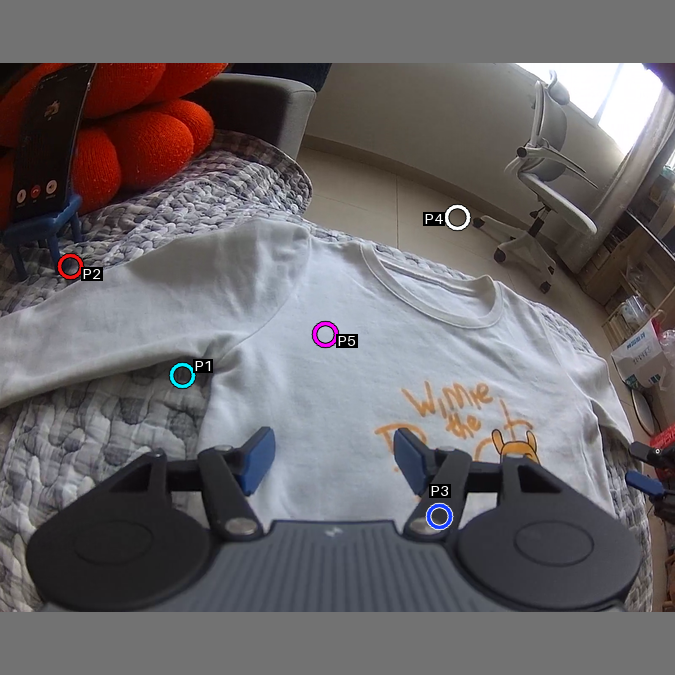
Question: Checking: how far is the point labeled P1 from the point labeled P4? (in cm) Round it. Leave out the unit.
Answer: 177

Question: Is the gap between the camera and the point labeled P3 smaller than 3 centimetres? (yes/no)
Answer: No

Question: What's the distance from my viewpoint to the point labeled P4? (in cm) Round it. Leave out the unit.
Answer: 154

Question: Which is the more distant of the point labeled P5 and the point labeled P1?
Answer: point labeled P5

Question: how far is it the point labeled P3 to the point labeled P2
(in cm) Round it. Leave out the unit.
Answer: 32

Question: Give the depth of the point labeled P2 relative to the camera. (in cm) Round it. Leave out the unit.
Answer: 20

